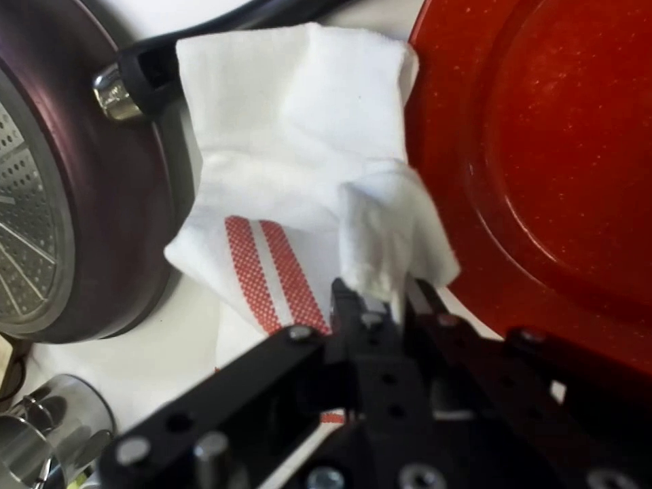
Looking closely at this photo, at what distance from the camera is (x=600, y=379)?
0.366 feet

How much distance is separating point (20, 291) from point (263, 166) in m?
0.208

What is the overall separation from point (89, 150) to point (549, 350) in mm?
274

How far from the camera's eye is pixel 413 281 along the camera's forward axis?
0.159 meters

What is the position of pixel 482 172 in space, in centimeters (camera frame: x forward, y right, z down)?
(26.2, 7.9, -3.7)

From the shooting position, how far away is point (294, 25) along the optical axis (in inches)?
10.33

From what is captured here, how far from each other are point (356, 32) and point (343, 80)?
0.92 inches

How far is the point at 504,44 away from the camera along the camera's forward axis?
9.39 inches

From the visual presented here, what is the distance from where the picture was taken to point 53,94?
0.283 m

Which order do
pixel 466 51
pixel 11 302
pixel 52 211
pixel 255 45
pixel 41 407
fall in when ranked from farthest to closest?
pixel 41 407
pixel 11 302
pixel 52 211
pixel 255 45
pixel 466 51

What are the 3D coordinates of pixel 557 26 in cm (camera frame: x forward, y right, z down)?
(23.1, 10.3, -9.7)

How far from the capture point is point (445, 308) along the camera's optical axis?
0.470 feet

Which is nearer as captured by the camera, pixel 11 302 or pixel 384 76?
pixel 384 76

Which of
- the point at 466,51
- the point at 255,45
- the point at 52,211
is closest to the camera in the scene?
the point at 466,51

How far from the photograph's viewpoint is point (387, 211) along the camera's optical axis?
16.7 centimetres

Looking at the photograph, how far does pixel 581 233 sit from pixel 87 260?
0.288 meters

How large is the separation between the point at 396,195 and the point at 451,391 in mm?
74

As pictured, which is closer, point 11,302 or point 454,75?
point 454,75

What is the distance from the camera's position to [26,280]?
1.115ft

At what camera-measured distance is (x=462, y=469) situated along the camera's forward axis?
0.078 metres

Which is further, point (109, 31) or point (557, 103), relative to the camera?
point (109, 31)

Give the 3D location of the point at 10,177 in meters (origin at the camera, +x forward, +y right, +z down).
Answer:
(0.307, -0.204, -0.043)

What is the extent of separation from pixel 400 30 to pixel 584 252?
0.146m
